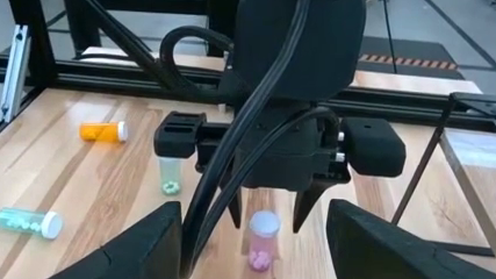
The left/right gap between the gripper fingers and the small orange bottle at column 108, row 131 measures 16.8 cm to the left.
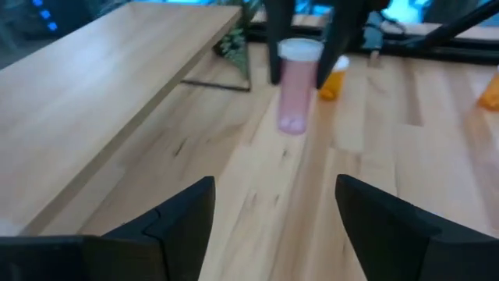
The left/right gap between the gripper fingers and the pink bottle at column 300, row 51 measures 1.8 cm to the right.
